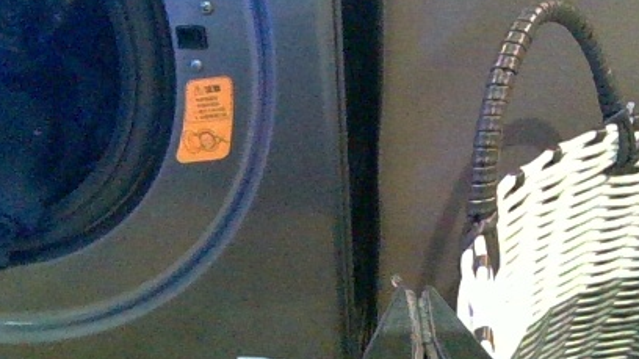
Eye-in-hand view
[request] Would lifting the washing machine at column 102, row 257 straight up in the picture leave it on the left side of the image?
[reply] yes
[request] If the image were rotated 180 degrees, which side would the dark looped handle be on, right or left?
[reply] left
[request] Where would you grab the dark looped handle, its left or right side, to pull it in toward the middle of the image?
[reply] left
